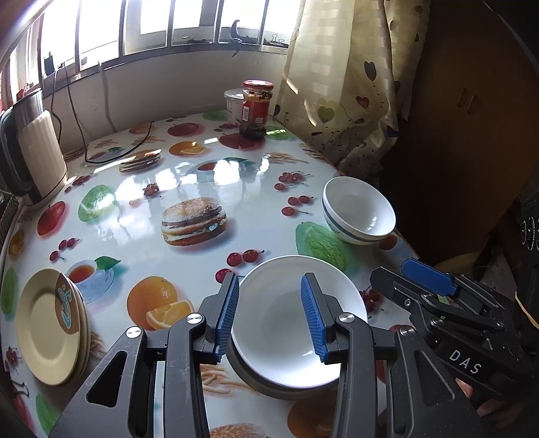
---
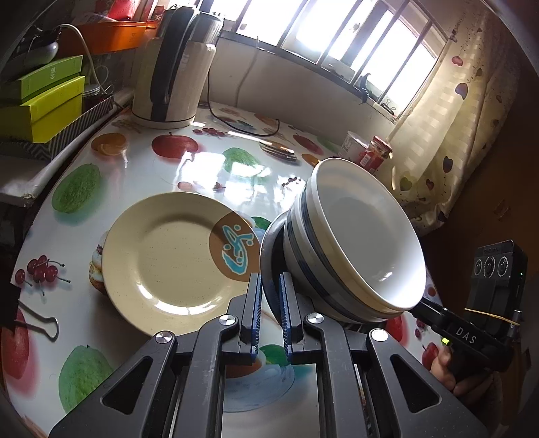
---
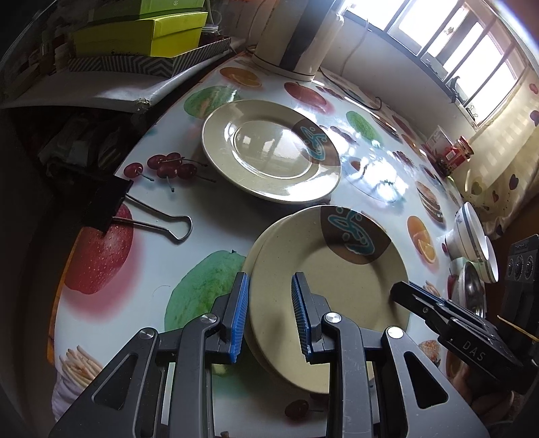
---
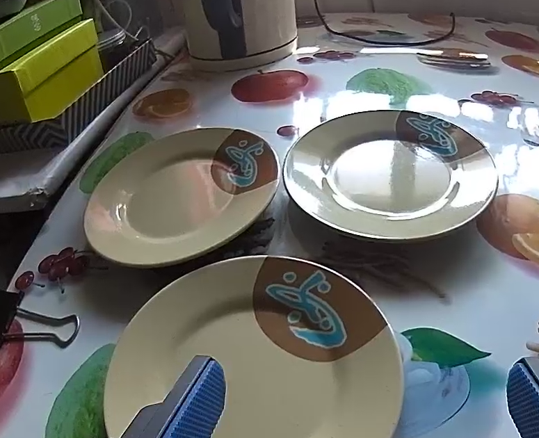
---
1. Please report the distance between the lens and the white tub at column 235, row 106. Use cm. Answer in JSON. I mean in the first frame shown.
{"value_cm": 44.5}
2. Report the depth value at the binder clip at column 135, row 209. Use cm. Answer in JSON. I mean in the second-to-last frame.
{"value_cm": 14.0}
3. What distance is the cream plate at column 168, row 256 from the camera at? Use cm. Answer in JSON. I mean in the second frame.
{"value_cm": 17.0}
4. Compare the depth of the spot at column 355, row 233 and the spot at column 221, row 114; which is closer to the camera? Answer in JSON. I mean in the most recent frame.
{"value": "spot at column 355, row 233"}
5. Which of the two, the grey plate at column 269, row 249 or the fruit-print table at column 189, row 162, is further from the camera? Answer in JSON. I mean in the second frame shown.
{"value": "fruit-print table"}
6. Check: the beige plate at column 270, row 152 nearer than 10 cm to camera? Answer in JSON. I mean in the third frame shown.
{"value": false}
